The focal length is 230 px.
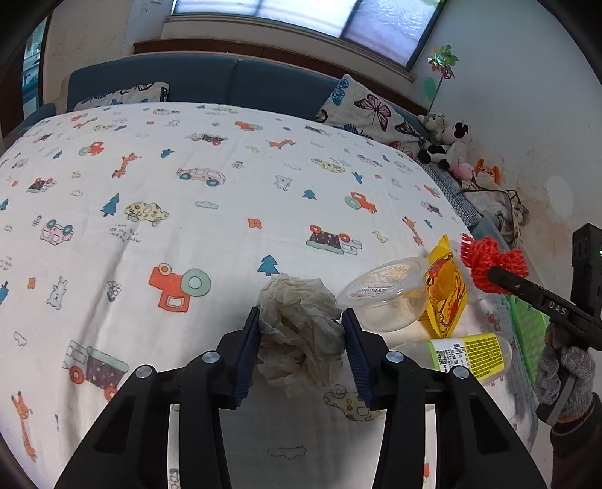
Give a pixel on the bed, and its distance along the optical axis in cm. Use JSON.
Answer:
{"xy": [188, 226], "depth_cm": 17.3}

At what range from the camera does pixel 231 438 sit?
0.09 m

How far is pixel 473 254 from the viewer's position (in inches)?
8.16

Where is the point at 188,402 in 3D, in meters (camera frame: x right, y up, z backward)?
(-0.033, -0.043, -0.053)

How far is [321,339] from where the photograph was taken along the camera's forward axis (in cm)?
10.2

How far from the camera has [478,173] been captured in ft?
2.91

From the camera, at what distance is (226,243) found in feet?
0.57

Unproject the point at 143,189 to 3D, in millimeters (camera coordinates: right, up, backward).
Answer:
(-152, 65, -181)

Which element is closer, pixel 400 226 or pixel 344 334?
pixel 344 334

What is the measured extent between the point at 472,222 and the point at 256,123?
97.9cm

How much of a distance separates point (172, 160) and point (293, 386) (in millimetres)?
249

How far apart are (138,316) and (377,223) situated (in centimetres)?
24.8

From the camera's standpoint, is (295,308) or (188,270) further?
(188,270)

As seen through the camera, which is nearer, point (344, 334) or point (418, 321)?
point (344, 334)

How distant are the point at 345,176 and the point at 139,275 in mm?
272

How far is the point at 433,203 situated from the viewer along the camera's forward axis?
0.37 m

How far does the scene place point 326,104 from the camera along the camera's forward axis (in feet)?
3.06

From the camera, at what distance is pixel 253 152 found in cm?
27.0
